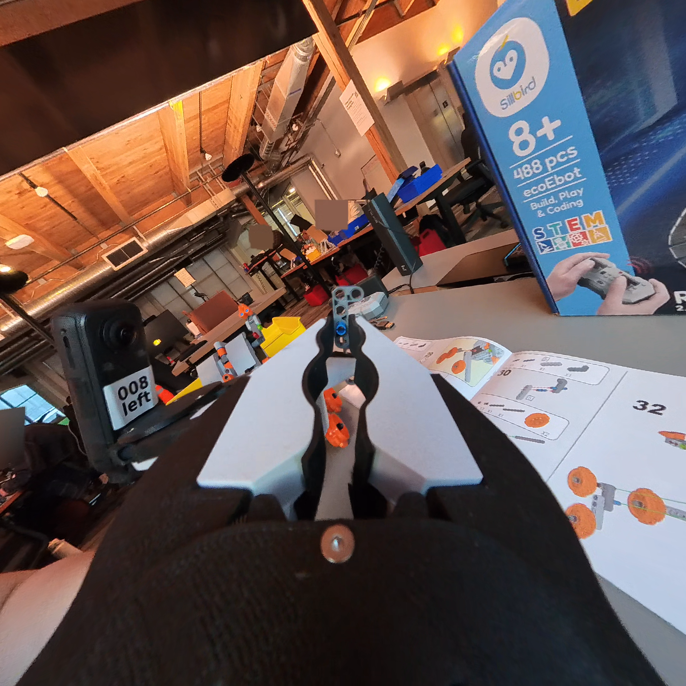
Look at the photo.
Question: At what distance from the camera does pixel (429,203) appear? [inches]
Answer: 162.2

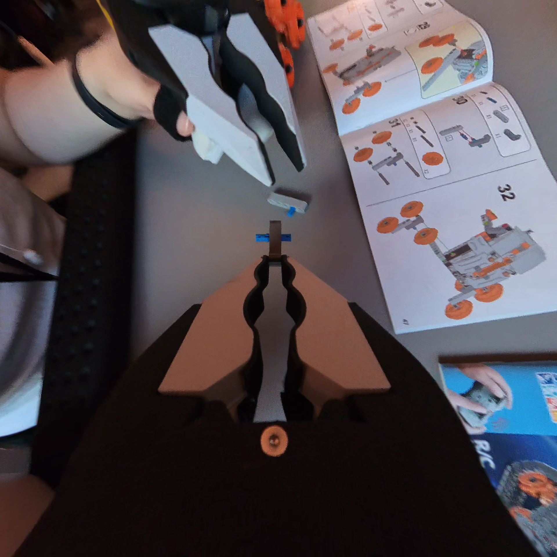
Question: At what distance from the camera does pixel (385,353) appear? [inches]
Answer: 2.9

